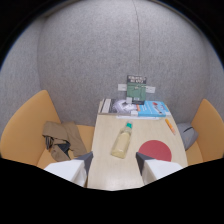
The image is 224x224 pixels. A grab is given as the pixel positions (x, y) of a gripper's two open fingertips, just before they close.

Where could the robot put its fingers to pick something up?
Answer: [[115, 136], [132, 140]]

